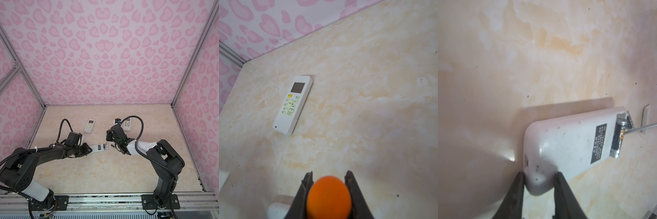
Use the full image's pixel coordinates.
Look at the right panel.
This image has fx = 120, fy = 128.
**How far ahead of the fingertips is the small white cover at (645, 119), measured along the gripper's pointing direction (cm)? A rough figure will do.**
13 cm.

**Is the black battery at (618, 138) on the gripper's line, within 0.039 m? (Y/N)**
N

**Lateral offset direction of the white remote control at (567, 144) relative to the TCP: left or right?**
Right.

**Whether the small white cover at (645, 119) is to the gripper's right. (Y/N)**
Y

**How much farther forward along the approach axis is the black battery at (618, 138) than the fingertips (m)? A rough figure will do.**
That'd be 0.04 m.

